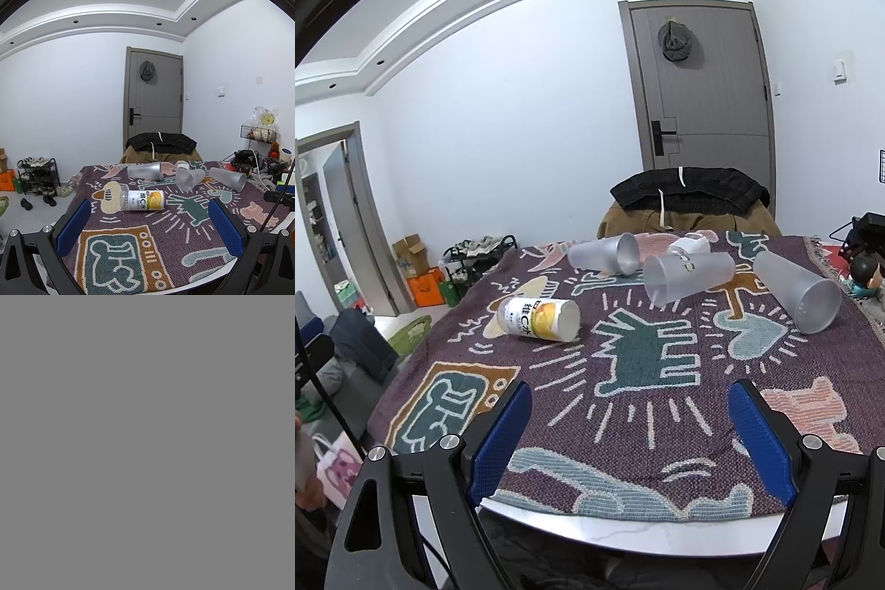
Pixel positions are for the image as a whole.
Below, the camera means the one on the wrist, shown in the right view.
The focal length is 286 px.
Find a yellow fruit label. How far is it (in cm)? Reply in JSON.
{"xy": [541, 319], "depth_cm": 39.6}
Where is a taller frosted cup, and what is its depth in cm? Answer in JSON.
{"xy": [798, 291], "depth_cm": 34.3}
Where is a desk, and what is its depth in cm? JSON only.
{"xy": [671, 541], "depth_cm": 17.8}
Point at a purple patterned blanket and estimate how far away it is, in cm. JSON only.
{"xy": [648, 358], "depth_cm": 37.3}
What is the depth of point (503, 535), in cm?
18.8
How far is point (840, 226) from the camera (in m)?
0.95
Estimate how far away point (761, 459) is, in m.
0.08
